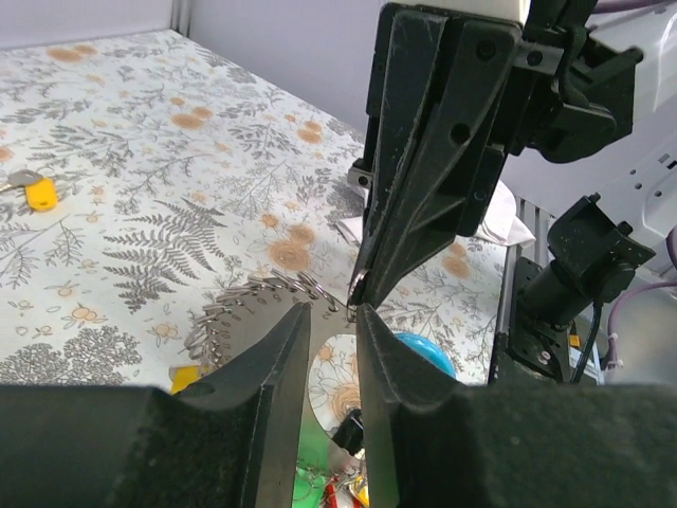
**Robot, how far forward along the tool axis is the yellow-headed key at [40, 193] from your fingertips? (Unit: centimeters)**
20.1cm

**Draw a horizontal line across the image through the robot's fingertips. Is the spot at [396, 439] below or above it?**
below

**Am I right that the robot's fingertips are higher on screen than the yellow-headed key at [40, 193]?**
no

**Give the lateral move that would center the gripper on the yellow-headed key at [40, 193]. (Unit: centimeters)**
left: 26.8cm

